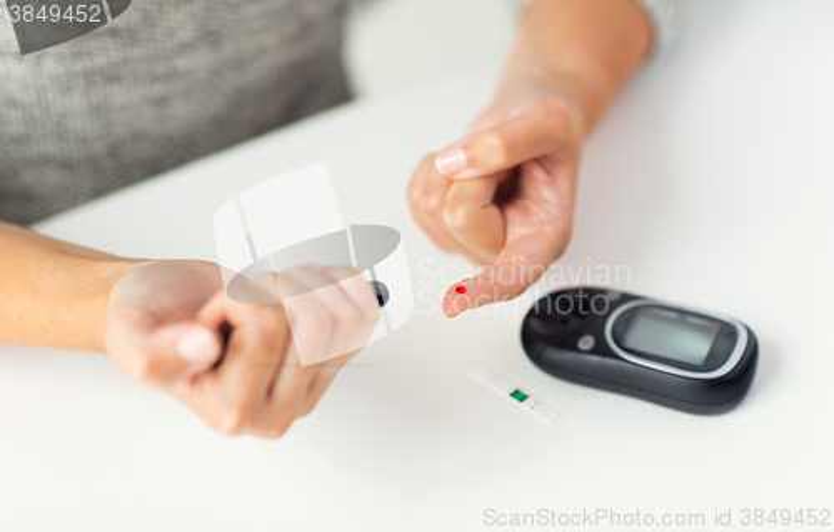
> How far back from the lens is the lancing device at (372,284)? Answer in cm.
Looks like 37.0 cm.
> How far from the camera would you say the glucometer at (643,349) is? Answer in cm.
Somewhere near 40.2 cm.
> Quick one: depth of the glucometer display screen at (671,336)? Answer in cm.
About 40.6 cm from the camera.
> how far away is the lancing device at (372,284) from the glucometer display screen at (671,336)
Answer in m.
Around 0.127 m, point to point.
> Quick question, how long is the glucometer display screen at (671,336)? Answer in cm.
Probably 3.5 cm.
